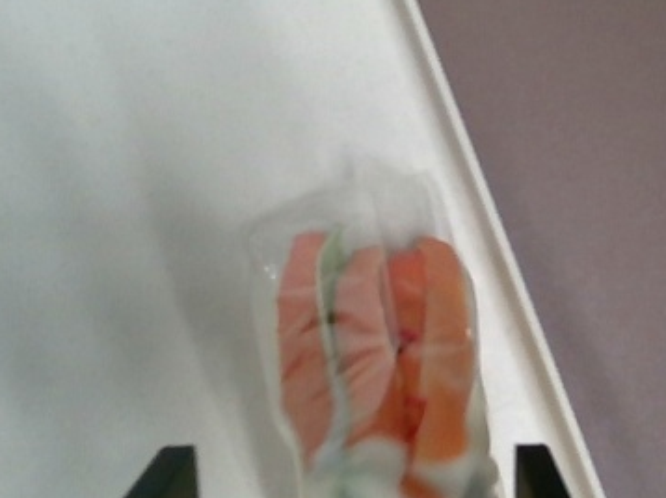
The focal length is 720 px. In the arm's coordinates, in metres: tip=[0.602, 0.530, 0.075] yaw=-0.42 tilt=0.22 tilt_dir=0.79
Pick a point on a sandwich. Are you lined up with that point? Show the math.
Sandwich: at (376, 385)
Where the gripper would land: (360, 432)
Gap right in the picture ≈ 0.005 m
Gap up in the picture ≈ 0.013 m
Picture right, in the arm's axes = (cos(yaw), sin(yaw)) = (cos(-0.42), sin(-0.42)) = (0.913, -0.408)
Picture up, in the arm's axes = (-sin(yaw), cos(yaw)) = (0.408, 0.913)
Move = gap right × picture right + gap up × picture up = 0.005 × (0.913, -0.408) + 0.013 × (0.408, 0.913) = (0.010, 0.010) m
Target = tip + move = (0.602, 0.530) + (0.010, 0.010) = (0.612, 0.540) m
Distance to move = √(0.010² + 0.010²) = 0.014 m
Lined up (within 0.02 m)? 0.014 < 0.02, so yes
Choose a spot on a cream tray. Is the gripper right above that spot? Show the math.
Cream tray: at (43, 147)
Where the gripper would land: (360, 432)
Gap right in the picture ≈ -0.101 m
Gap up in the picture ≈ 0.084 m
Picture right, in the arm's axes = (cos(yaw), sin(yaw)) = (cos(-0.42), sin(-0.42)) = (0.913, -0.408)
Picture up, in the arm's axes = (-sin(yaw), cos(yaw)) = (0.408, 0.913)
Move = gap right × picture right + gap up × picture up = -0.101 × (0.913, -0.408) + 0.084 × (0.408, 0.913) = (-0.058, 0.118) m
Target = tip + move = (0.602, 0.530) + (-0.058, 0.118) = (0.544, 0.648) m
Distance to move = √((-0.058)² + 0.118²) = 0.131 m
Lined up (within 0.02 m)? 0.131 ≥ 0.02, so no
